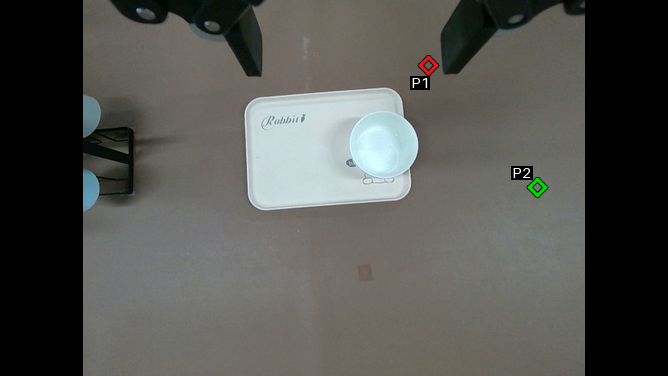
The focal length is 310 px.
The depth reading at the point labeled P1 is 603 millimeters.
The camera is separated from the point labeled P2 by 573 millimeters.
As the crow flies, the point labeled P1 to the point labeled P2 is 316 millimeters.
